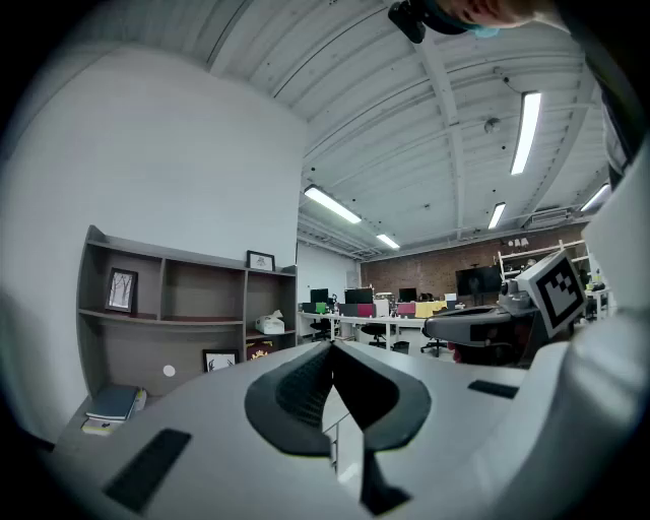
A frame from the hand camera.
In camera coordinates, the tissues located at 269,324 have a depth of 2.0 ft.
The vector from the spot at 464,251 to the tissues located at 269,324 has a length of 18.0 ft.
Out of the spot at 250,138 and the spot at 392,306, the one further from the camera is the spot at 392,306.
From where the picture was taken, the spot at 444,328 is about 0.5 ft away.
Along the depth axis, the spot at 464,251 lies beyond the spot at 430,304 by 6.2 ft.
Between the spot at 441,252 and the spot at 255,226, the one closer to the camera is the spot at 255,226.
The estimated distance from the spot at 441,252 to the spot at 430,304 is 10.8 ft.
